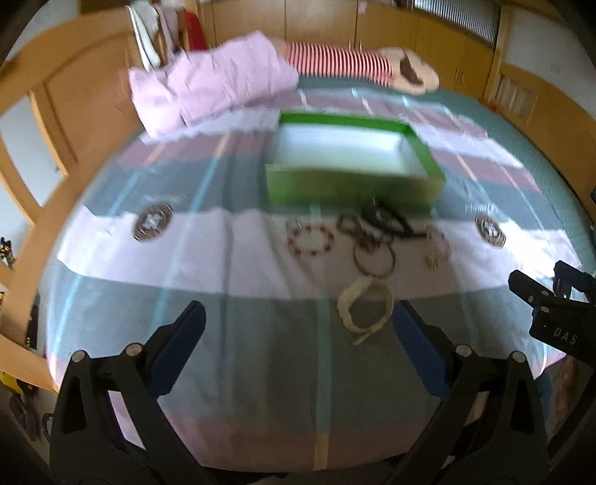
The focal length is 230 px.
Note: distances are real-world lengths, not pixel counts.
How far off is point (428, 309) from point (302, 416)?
19.5cm

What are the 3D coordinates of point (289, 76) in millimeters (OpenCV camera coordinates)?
(-29, -543, 643)

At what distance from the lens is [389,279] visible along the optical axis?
27.6 centimetres

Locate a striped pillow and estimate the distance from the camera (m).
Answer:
(336, 62), 0.830 m

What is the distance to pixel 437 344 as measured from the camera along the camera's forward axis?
0.07 metres

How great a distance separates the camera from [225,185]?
0.38 meters

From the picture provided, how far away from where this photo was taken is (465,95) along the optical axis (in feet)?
3.45

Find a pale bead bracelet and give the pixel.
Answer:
[436,248]

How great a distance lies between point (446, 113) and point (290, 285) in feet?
2.96

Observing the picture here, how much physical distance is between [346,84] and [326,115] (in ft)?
1.89

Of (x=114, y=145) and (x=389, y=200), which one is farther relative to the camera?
(x=114, y=145)

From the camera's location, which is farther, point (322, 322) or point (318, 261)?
point (318, 261)

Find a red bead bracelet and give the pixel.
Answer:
(310,241)

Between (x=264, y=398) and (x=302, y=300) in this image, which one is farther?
(x=302, y=300)

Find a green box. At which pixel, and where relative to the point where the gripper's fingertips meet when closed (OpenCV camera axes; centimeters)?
(350,186), offset (7.5, -10.7, 18.6)

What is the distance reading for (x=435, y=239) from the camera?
314mm

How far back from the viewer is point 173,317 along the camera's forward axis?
239 millimetres

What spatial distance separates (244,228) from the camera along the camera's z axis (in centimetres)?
32.2

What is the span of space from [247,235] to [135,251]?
188 mm

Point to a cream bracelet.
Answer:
(365, 308)

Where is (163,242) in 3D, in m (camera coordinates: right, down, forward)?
(-0.205, 0.009, 0.307)

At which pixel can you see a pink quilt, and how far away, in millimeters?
(208, 85), 526 millimeters

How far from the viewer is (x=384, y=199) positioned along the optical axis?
33.3cm
